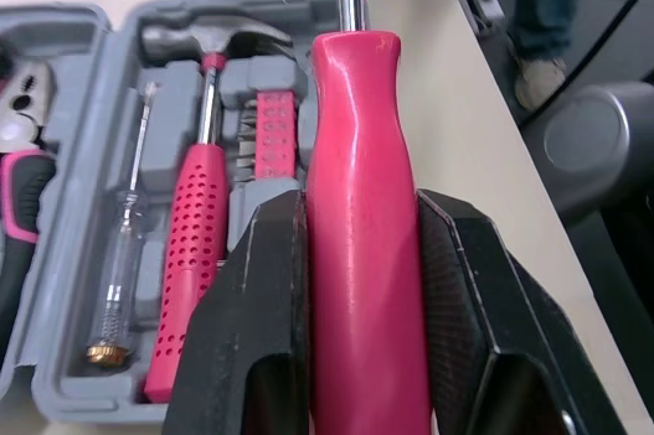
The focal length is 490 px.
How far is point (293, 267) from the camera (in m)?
0.068
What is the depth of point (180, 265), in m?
0.175
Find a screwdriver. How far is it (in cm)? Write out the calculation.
Pixel: (365, 123)
Opposite edges: (307, 221), (417, 220)
Size in pixels = √((417 − 307)² + (221 − 220)²) = 110 px
Real size ≈ 1.9 cm
Distance = focal length × real size / size in pixels = 490 × 1.9 / 110 = 8.5 cm
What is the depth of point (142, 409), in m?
0.150
